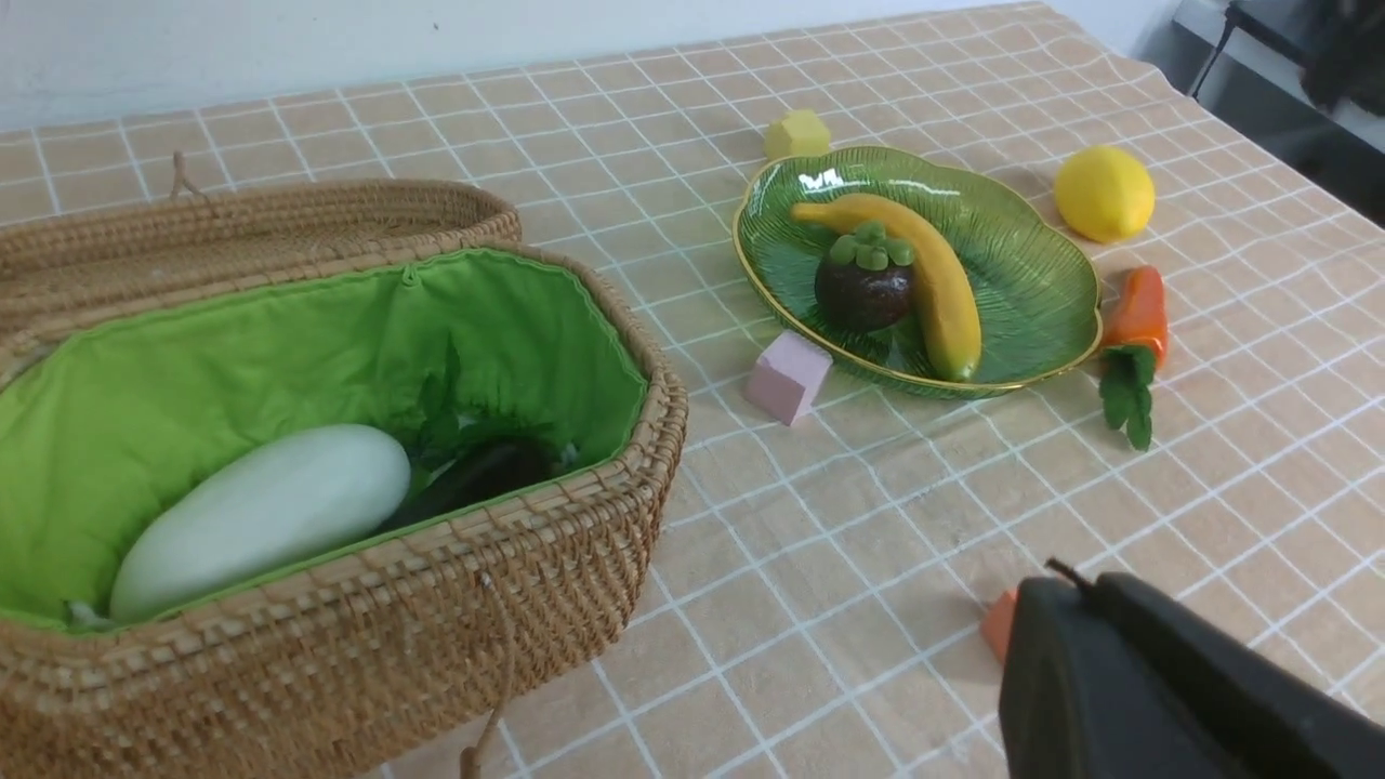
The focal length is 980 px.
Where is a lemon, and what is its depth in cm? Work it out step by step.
Position in the image: (1104, 185)
Edges: (1083, 151), (1127, 238)
Size in the image = sqrt((1127 - 1083)^2 + (238 - 151)^2) = 97 px
True size: about 7.7 cm
Distance = focal length * true size / size in the image = 980 * 7.7 / 97 = 77.8 cm
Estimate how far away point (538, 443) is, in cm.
46.6
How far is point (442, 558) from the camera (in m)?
0.331
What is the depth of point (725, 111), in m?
0.850
